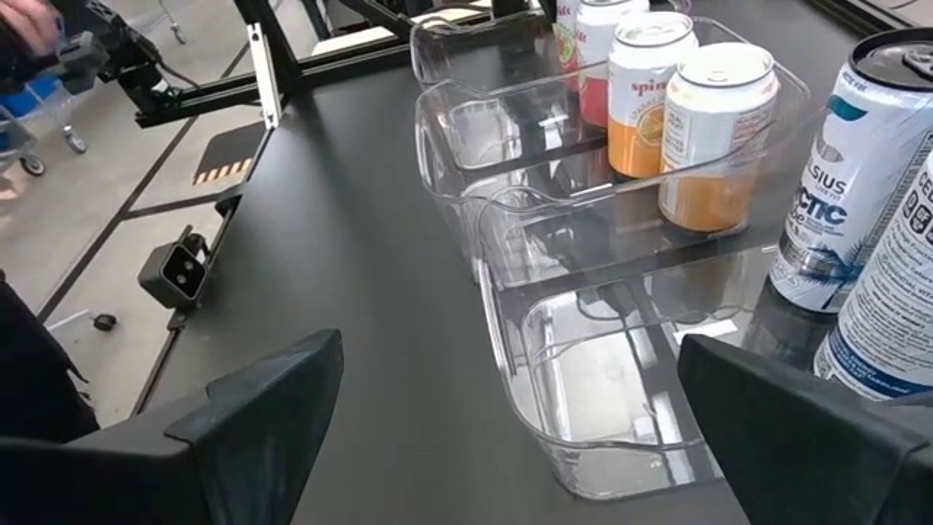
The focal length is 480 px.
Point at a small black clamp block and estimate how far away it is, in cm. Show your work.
Pixel: (172, 274)
Opposite edges: (157, 248), (202, 287)
Span in pixels = √((202 - 157)² + (287 - 248)²) = 60 px
Physical span ≈ 5.3 cm
Depth = focal length · physical span / span in pixels = 480 · 5.3 / 60 = 42.4 cm
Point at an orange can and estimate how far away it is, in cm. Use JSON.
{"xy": [656, 38], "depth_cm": 34.0}
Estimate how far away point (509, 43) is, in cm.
69.4
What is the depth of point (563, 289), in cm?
36.3
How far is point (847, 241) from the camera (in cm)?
25.4
